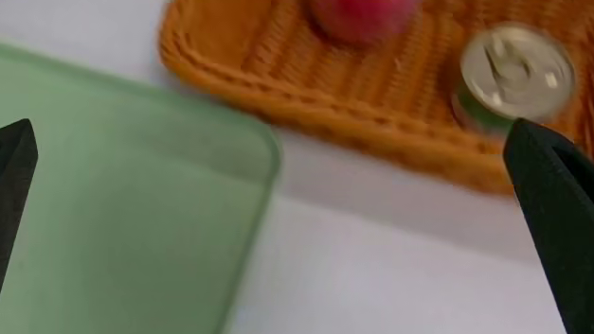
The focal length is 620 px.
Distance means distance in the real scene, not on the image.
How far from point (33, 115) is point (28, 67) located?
0.041 m

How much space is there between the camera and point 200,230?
37.3 cm

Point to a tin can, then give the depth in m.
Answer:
[516, 71], 0.389 m

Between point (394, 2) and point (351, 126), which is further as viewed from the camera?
point (394, 2)

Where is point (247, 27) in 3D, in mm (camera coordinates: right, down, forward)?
(-35, -96, 422)

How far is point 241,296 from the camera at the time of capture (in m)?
0.359

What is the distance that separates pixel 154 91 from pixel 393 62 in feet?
0.539

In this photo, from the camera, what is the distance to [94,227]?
1.201ft

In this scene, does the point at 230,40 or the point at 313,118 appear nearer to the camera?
the point at 313,118

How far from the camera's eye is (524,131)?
11.7 cm

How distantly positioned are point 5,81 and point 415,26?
0.293 m

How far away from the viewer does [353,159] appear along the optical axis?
410 millimetres

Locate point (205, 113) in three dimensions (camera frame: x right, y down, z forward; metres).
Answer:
(-0.062, -0.036, 0.409)

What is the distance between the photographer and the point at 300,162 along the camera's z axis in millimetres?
405

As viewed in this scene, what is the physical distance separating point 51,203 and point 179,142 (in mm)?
91

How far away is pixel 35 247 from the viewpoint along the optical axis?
1.168ft

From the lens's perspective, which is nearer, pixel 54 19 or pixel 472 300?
pixel 472 300

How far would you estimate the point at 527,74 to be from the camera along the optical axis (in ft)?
1.275
